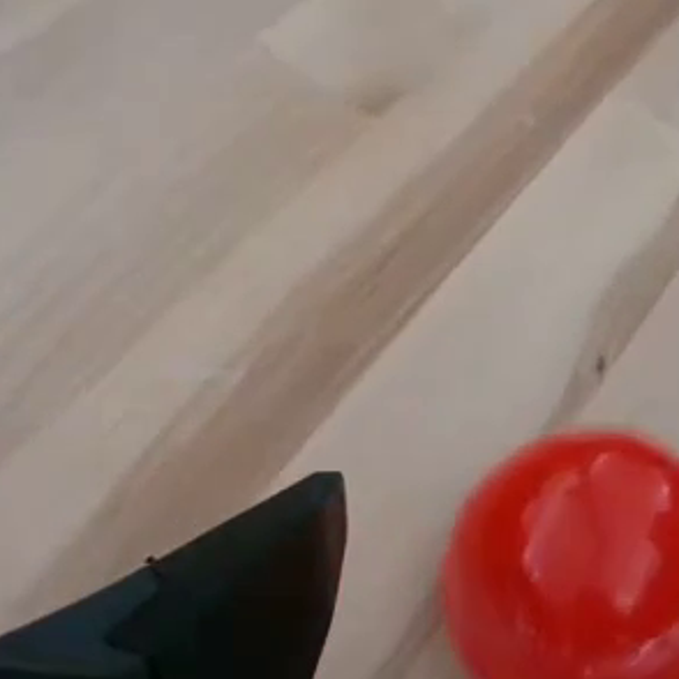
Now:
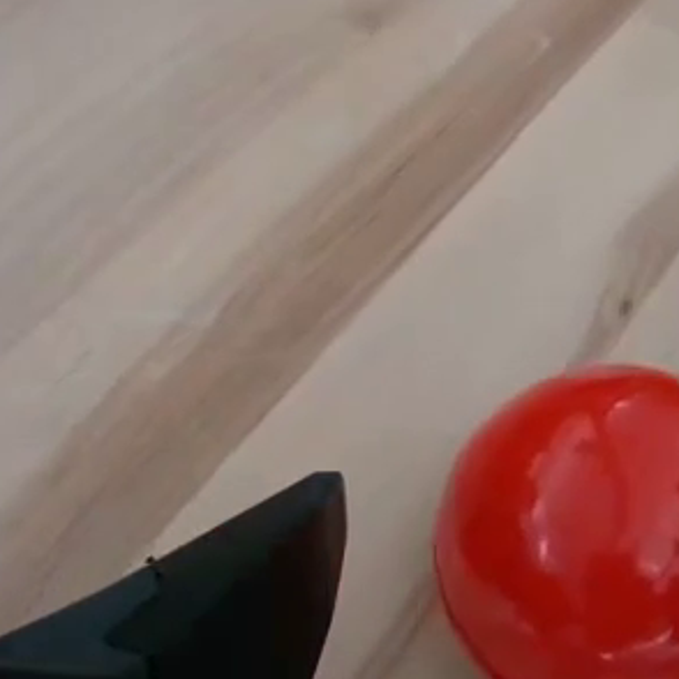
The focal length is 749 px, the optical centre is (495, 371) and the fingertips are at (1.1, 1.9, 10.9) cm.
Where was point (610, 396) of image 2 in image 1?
[591, 454]
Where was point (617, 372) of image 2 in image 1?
[596, 437]
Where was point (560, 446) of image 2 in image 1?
[549, 495]
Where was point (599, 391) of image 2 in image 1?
[581, 450]
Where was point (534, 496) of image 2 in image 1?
[527, 538]
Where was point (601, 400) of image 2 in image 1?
[583, 458]
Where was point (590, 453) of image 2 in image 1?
[574, 501]
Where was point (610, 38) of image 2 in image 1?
[589, 116]
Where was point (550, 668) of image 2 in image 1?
out of view
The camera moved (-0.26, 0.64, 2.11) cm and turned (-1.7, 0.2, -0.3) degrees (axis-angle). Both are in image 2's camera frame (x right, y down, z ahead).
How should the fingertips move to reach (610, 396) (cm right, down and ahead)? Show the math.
In image 1: (591, 454)
Lens distortion: small
Corrected for the turn = (591, 454) rotated by (1.7, -0.2, 0.3) degrees = (588, 432)
Parallax in y = 432 − 396 = 36 px
Pixels from centre = 432 − 371 = 61 px
Depth = (focal length × move down − pixels from centre × move ahead) / parallax = (749 × 0.64 − 61 × 2.11) / 36 = (479.36 − 128.71) / 36 = 350.65 / 36 = 9.7 cm
Right of the camera = (x − centre x) × depth / focal length = (610 − 495) × 9.7 / 749 = 1.5 cm
Down from the camera = (y − centre y) × depth / focal length = (396 − 371) × 9.7 / 749 = 0.3 cm
From the fingertips = (right, down, depth) − fingertips = (1.5, 0.3, 9.7) − (1.1, 1.9, 10.9) = (0.4, -1.6, -1.2) cm
Between the fingers? no
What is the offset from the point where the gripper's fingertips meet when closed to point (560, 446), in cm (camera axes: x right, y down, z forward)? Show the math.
In image 1: (549, 495)
Lens distortion: small
Corrected for the turn = (549, 495) rotated by (1.7, -0.2, 0.3) degrees = (546, 473)
Parallax in y = 473 − 446 = 27 px
Pixels from centre = 473 − 371 = 102 px
Depth = (focal length × move down − pixels from centre × move ahead) / parallax = (749 × 0.64 − 102 × 2.11) / 27 = (479.36 − 215.22) / 27 = 264.14 / 27 = 9.8 cm
Right of the camera = (x − centre x) × depth / focal length = (560 − 495) × 9.8 / 749 = 0.9 cm
Down from the camera = (y − centre y) × depth / focal length = (446 − 371) × 9.8 / 749 = 1.0 cm
From the fingertips = (right, down, depth) − fingertips = (0.9, 1.0, 9.8) − (1.1, 1.9, 10.9) = (-0.2, -0.9, -1.1) cm
Between the fingers? maybe
